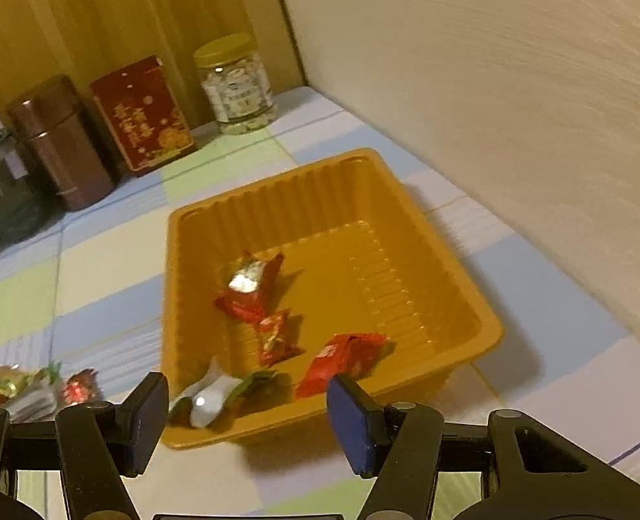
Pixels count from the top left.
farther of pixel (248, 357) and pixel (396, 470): pixel (248, 357)
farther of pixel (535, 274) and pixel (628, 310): pixel (535, 274)
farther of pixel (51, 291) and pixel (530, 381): pixel (51, 291)
